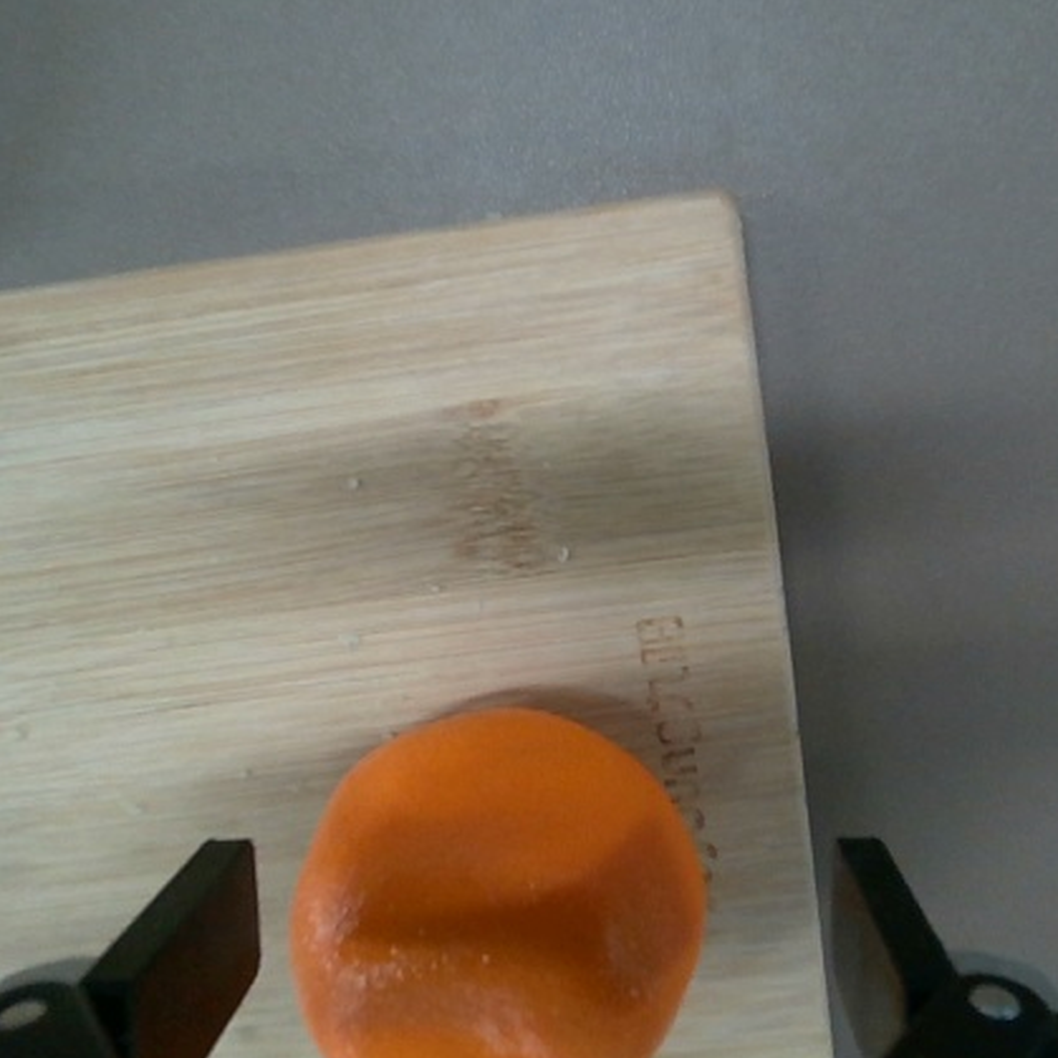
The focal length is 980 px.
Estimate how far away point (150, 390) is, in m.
0.198
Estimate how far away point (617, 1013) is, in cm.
15.5
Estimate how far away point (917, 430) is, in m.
0.213
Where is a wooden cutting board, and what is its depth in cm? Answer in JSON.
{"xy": [172, 531], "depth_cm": 20.3}
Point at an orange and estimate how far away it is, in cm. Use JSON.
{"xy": [503, 897], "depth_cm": 15.3}
